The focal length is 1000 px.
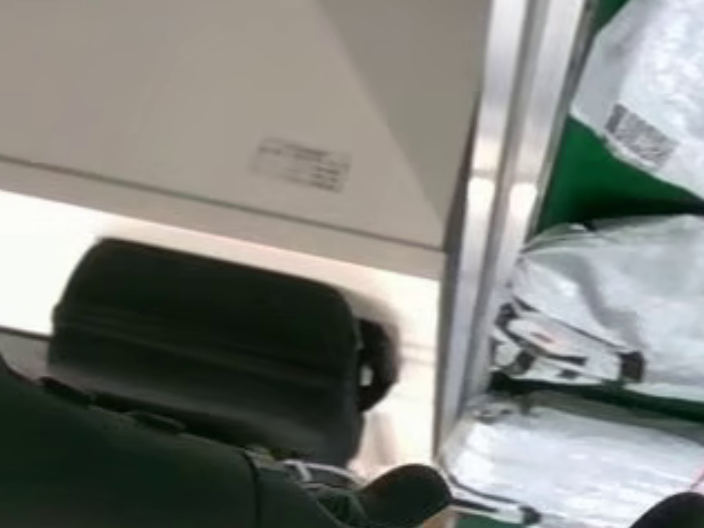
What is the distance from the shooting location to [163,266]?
0.747 m

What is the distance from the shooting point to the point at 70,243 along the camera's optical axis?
2.551 feet

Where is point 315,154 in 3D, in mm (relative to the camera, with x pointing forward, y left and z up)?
(740, 23, 79)

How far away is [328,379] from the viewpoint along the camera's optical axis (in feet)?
2.470

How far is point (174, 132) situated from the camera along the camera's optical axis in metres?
0.753

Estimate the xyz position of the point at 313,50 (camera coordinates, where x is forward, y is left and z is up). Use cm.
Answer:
(77.5, 2.6, 16.3)

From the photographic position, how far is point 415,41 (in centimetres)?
77.5

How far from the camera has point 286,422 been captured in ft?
2.480

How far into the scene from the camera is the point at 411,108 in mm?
752

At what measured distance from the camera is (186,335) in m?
0.736

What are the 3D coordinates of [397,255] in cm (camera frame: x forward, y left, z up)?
(70.9, -3.5, 0.6)

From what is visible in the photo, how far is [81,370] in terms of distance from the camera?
2.482 ft
